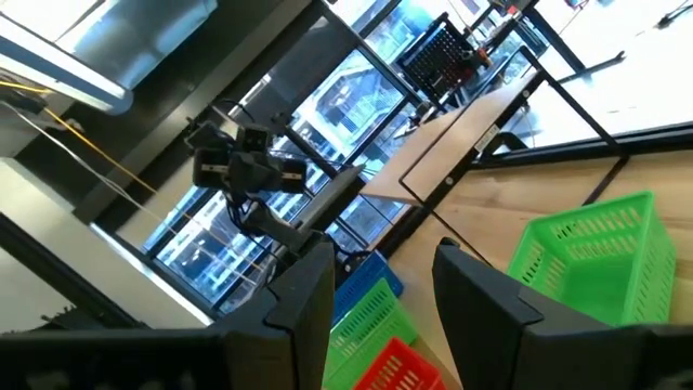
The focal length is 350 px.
1. The gripper should point straight at the red basket near <397, 372>. How far must it move in each in-plane direction?
(a) left 3.9cm, then up 26.8cm
(b) right 3.9cm, then down 26.8cm
(c) left 3.9cm, then down 26.8cm
(d) right 3.9cm, then up 26.8cm
(b)
2. Q: how far are the fingertips from the green basket near <596, 252>?
(a) 30.6cm
(b) 21.2cm
(a)
3. what is distance of the red basket near <397, 372> to the camera
(a) 17.9cm
(b) 8.1cm
(c) 39.4cm
(c)
